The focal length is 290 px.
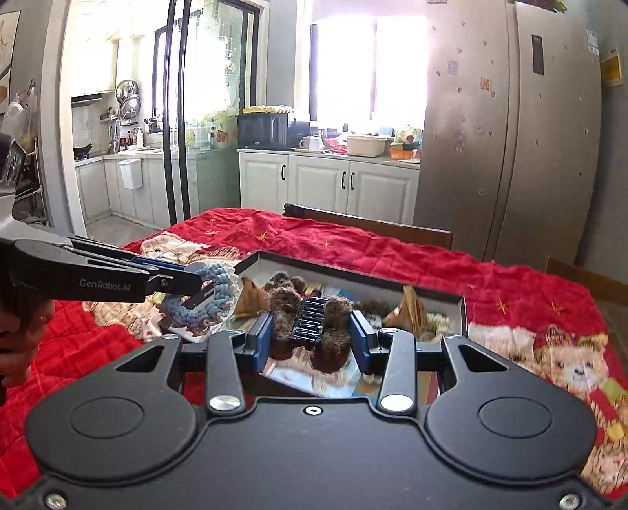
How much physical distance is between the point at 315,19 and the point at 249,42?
601 millimetres

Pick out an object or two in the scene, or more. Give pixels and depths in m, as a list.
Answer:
- blue clip [208, 302]: 0.205 m

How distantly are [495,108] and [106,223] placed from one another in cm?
376.2

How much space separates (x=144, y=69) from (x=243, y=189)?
8.598ft

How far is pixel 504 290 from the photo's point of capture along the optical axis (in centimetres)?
42.9

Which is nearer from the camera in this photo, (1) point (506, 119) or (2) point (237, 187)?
(1) point (506, 119)

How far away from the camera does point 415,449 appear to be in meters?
0.04

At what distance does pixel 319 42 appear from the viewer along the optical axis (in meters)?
2.02

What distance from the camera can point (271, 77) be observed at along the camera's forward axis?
219.8cm

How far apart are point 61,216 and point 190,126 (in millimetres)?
1085

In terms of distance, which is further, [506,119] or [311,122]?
[311,122]

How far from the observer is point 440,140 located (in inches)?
46.46

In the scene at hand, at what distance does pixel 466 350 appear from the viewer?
0.08 metres

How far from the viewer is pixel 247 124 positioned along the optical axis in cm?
204.7

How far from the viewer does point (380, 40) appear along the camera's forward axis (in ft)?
5.93

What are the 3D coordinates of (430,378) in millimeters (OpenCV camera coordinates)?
(125, 139, 268)

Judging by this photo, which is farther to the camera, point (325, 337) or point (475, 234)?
point (475, 234)

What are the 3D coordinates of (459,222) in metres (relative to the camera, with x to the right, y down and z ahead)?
(0.701, -0.116, 1.266)
